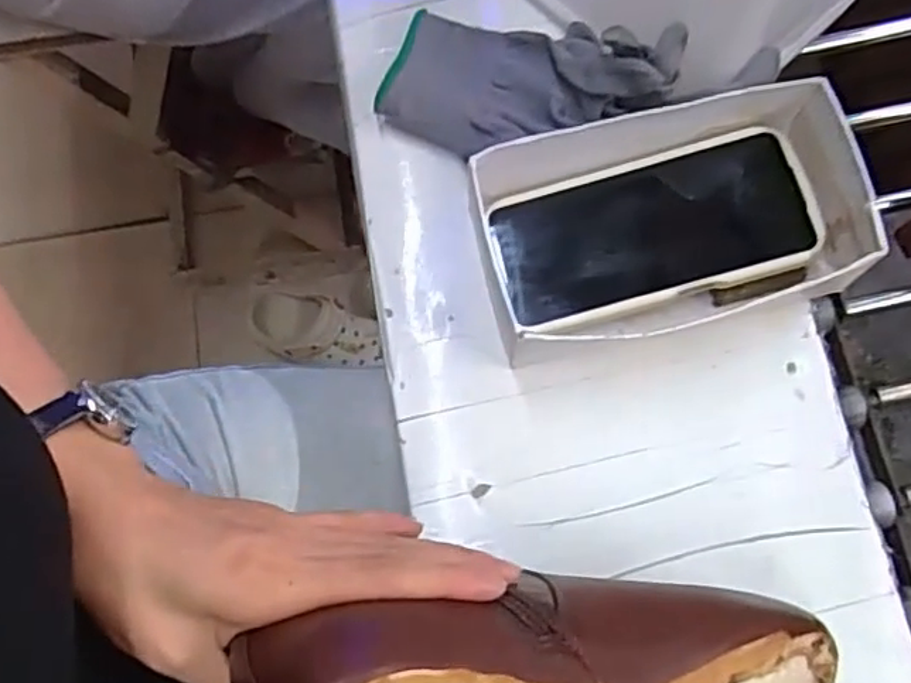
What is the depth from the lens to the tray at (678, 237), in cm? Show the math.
Opposite edges: (482, 261), (868, 174)
True size parallel to the image plane ≈ 20.7 cm
Size in the image = √((868 - 482)² + (261 - 174)²) = 396 px
Focal length ≈ 800 px
Distance = focal length · true size / size in the image = 800 · 20.7 / 396 = 41.8 cm
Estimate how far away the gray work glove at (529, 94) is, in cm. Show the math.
Opposite edges: (383, 78), (670, 96)
True size parallel to the image plane ≈ 15.7 cm
Size in the image = √((670 - 383)² + (96 - 78)²) = 288 px
Distance = focal length · true size / size in the image = 800 · 15.7 / 288 = 43.6 cm
